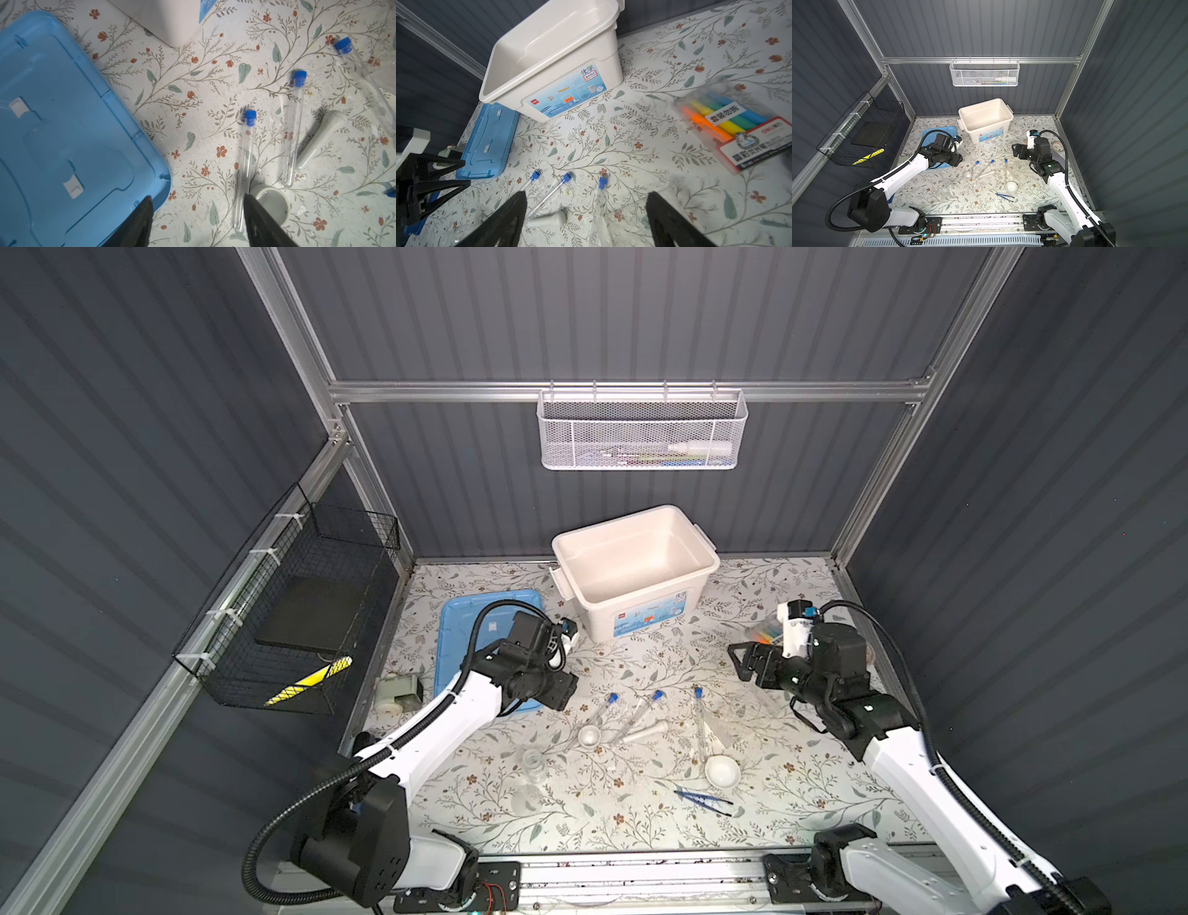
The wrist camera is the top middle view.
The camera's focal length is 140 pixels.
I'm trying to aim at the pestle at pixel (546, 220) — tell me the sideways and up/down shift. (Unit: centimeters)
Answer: 8 left, 22 down
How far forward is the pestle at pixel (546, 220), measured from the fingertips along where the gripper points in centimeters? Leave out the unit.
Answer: 11
